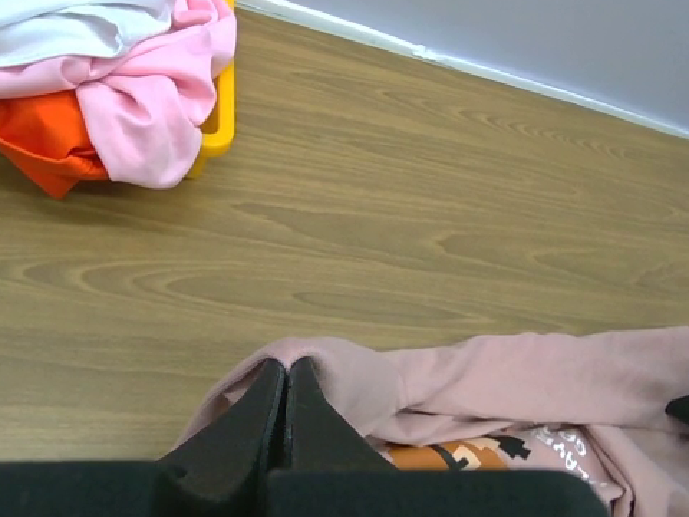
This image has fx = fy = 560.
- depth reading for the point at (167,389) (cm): 35.9
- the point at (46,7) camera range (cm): 33.4
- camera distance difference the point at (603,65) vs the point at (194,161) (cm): 28.9
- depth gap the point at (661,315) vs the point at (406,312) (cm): 13.0
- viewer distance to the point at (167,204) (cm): 42.5
